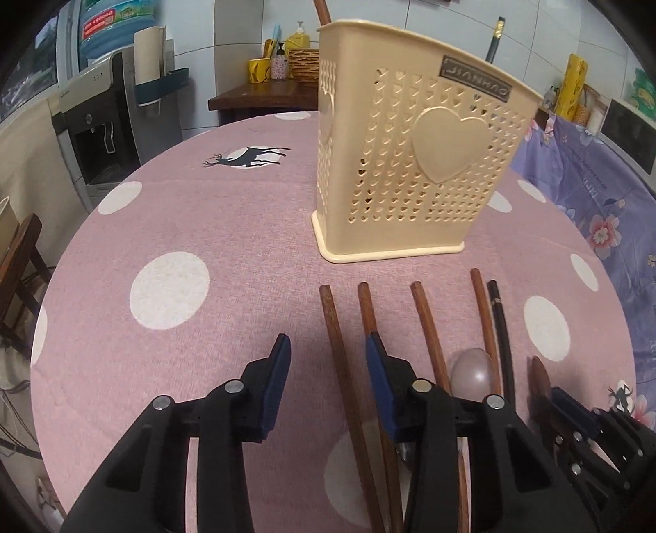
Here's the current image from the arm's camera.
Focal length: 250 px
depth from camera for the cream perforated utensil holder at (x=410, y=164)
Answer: 12.8 cm
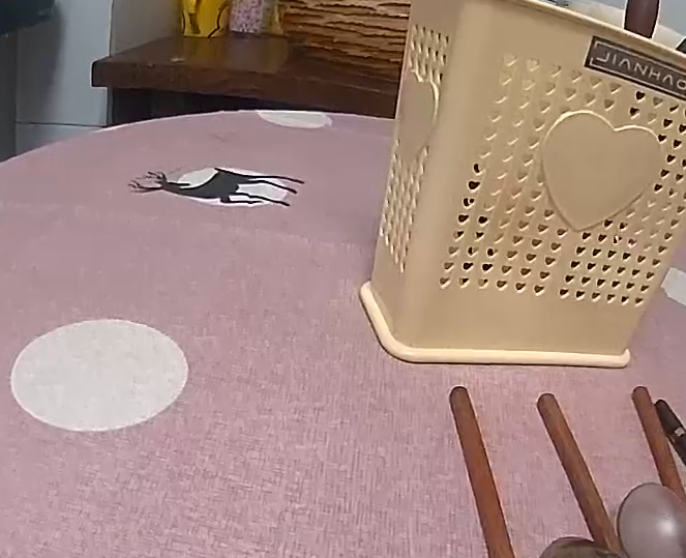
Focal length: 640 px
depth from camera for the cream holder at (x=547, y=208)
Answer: 24.2 cm
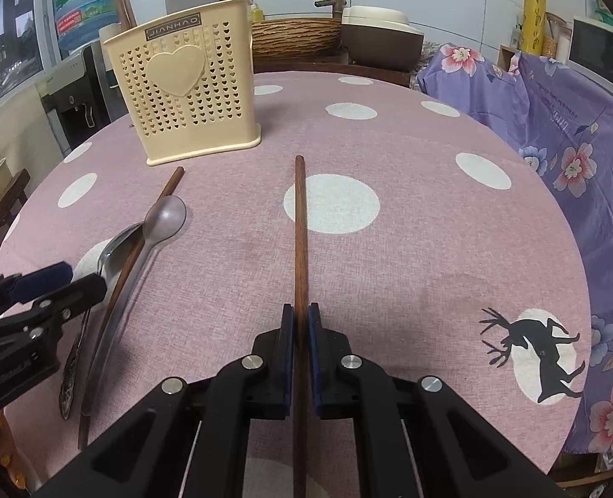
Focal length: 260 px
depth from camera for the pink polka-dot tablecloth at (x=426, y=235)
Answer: 16.8 cm
